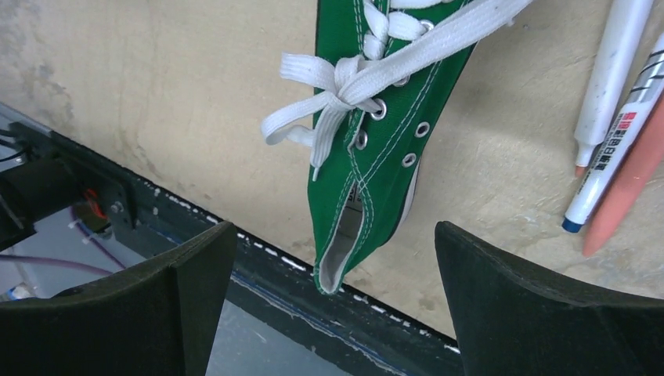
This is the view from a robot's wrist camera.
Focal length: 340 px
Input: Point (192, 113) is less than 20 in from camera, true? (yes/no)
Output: yes
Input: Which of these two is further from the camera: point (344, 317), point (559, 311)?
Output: Probably point (344, 317).
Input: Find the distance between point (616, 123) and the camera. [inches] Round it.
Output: About 6 in.
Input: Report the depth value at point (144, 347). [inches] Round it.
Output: Point (144, 347) sits about 3 in away.
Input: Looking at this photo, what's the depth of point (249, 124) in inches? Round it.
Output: Roughly 10 in from the viewpoint.
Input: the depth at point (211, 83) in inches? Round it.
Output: 10 in or so.
